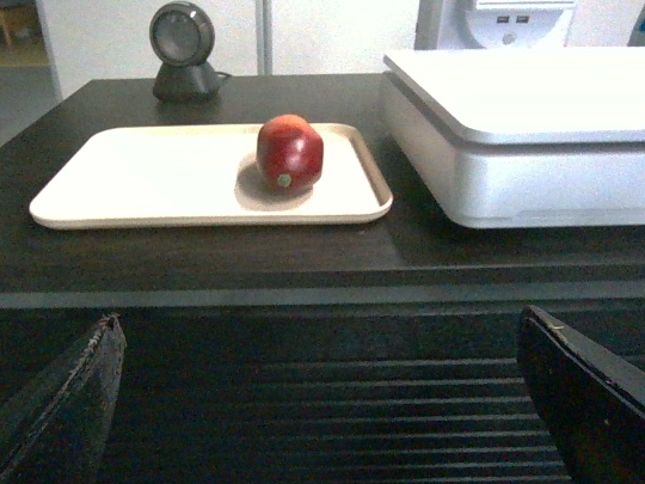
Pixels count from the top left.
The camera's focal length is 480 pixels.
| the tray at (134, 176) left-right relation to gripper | left |
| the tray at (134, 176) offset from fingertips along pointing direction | 360 mm |
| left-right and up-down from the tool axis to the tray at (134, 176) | left 145 mm; down 125 mm |
